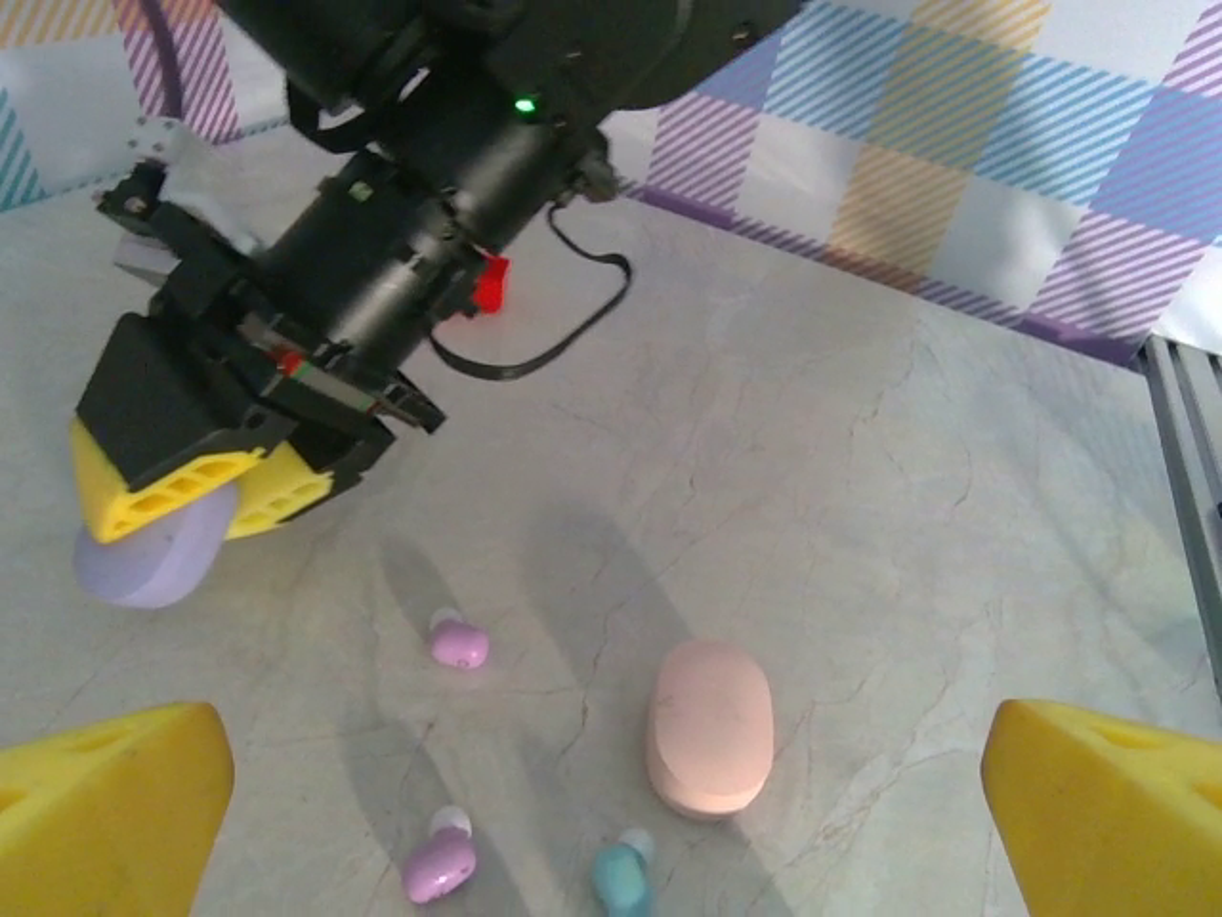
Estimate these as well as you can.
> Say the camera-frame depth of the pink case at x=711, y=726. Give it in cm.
Roughly 24 centimeters.
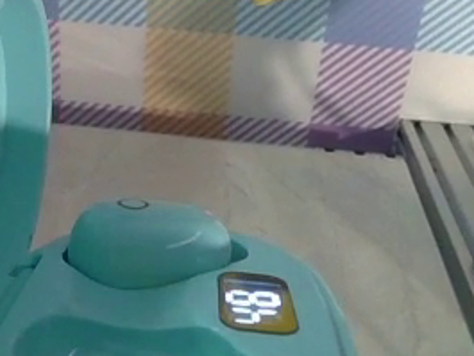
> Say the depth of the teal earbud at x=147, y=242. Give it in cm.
Roughly 8 centimeters.
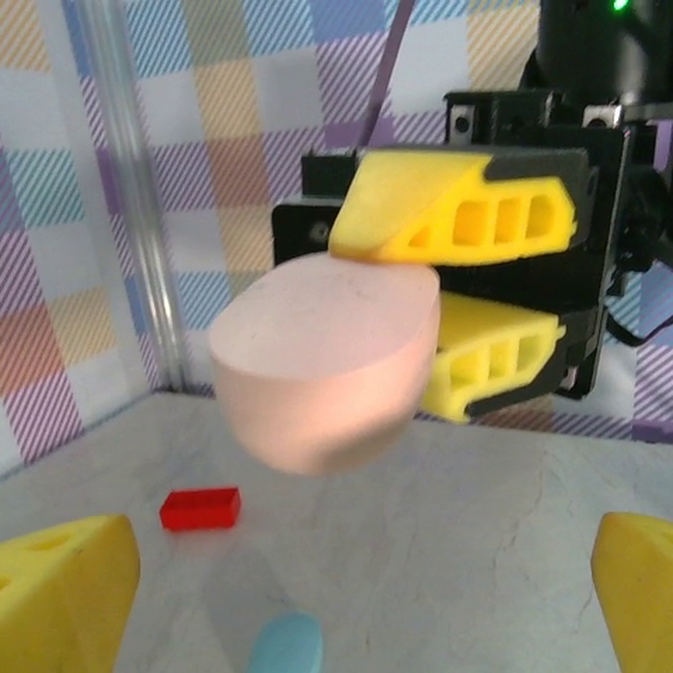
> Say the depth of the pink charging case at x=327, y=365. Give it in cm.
Roughly 9 centimeters.
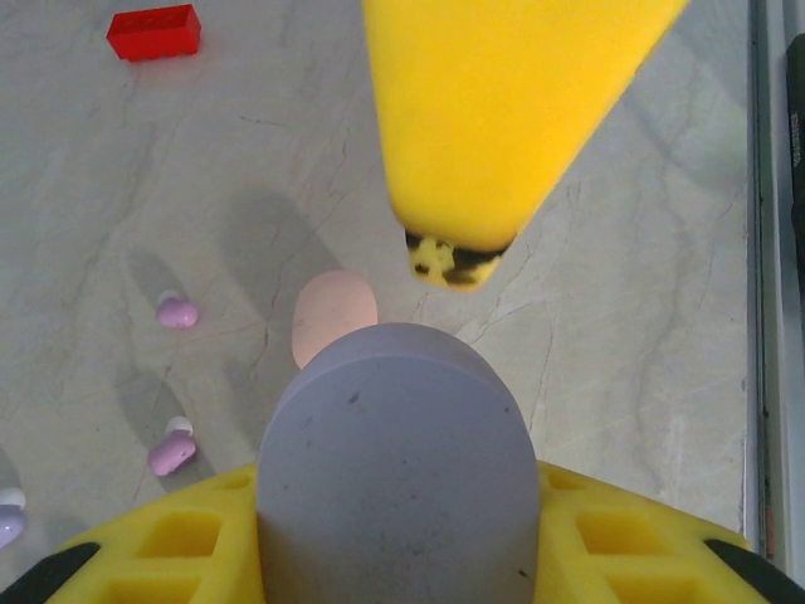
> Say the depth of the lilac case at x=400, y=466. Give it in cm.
Roughly 6 centimeters.
